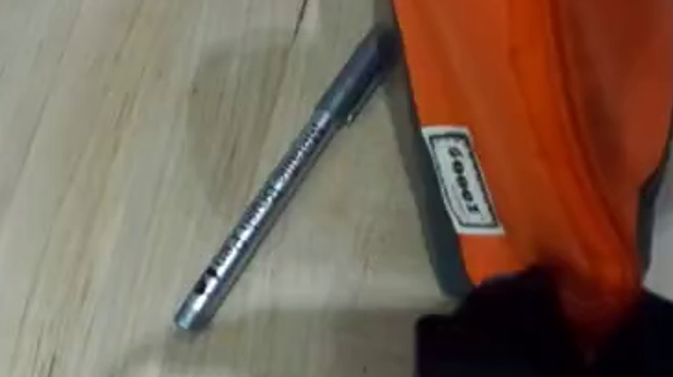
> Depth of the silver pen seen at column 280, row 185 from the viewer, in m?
About 0.264 metres
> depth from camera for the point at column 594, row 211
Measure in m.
About 0.152 metres
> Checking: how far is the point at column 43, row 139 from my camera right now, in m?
About 0.286 metres
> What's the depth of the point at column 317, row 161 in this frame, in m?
About 0.273 metres
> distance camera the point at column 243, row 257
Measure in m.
About 0.259 metres
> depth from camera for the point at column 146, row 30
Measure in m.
About 0.296 metres
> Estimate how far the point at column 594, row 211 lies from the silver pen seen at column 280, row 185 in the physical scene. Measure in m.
About 0.139 metres
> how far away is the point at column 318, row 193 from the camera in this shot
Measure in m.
About 0.269 metres
